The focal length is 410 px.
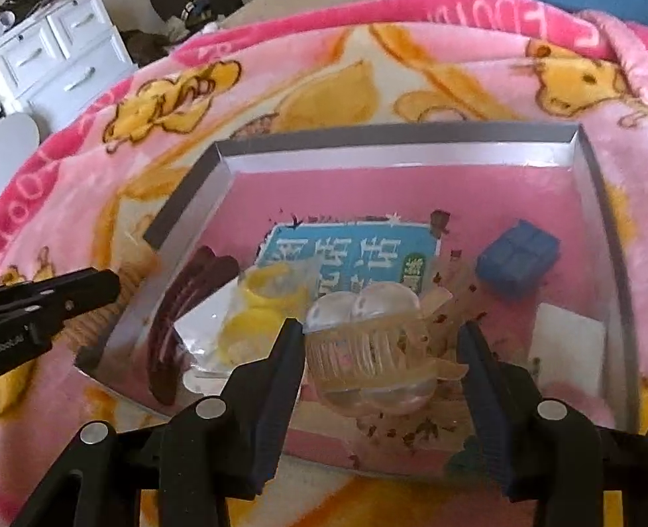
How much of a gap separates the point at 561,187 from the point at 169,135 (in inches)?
17.24

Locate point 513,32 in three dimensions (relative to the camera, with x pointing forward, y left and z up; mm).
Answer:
(357, -201, 251)

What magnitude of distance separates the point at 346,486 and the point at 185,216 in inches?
9.37

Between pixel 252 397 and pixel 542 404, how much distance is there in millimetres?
62

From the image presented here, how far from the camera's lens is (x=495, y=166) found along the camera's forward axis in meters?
0.27

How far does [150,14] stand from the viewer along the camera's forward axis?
5.795 feet

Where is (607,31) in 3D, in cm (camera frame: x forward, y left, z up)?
(27.9, -27.3, 22.7)

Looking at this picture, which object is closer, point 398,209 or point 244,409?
point 244,409

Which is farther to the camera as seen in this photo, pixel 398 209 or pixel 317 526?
pixel 398 209

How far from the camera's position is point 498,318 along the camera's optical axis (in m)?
0.17

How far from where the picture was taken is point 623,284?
0.15 meters

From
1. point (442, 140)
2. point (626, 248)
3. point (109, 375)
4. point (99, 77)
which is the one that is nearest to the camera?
point (626, 248)

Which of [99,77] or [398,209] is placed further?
[99,77]

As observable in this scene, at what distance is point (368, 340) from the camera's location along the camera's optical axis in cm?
10.6

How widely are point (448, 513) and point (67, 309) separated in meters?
0.20

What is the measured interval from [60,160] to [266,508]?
54.4cm

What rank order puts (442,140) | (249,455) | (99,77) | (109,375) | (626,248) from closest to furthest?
(249,455) → (626,248) → (109,375) → (442,140) → (99,77)

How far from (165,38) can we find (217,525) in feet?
6.38

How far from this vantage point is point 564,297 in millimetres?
192

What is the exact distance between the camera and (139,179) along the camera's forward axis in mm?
419

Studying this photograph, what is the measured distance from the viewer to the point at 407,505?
156mm

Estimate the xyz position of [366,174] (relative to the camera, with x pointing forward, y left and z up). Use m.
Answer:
(0.307, -0.032, 0.069)

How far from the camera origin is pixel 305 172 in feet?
1.09
